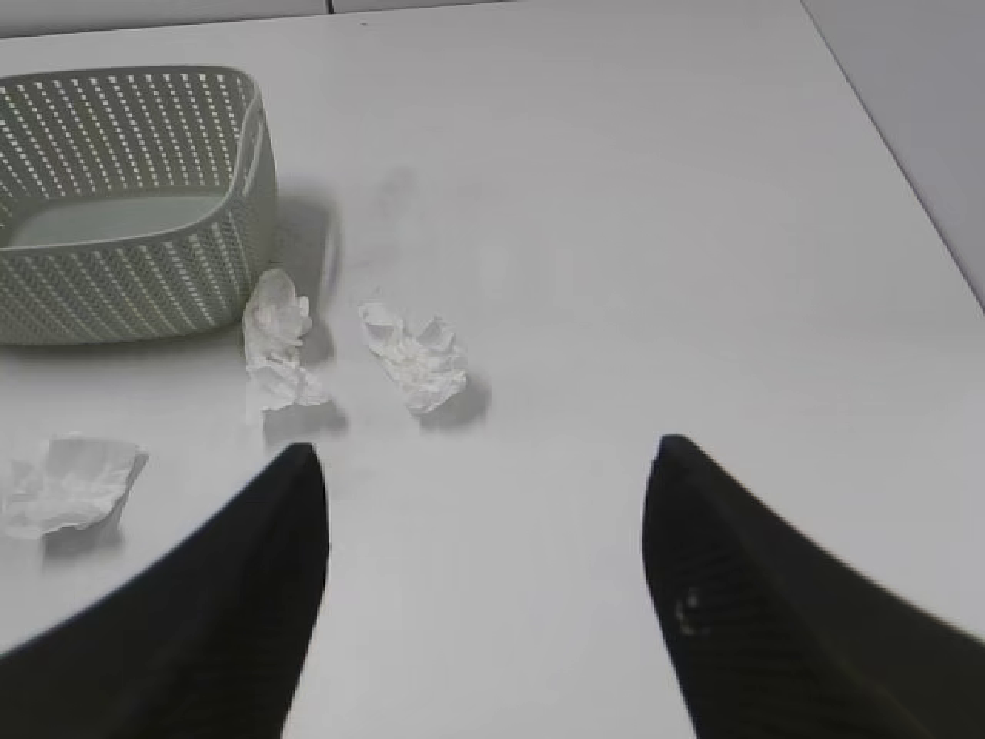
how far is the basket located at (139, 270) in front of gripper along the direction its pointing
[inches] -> 10.0 inches.
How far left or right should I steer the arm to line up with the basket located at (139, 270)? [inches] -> 6.5 inches left.
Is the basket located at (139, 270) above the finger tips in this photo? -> Yes.
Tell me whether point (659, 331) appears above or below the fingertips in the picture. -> Above.
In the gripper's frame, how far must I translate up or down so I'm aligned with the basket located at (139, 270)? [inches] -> 1.9 inches down.
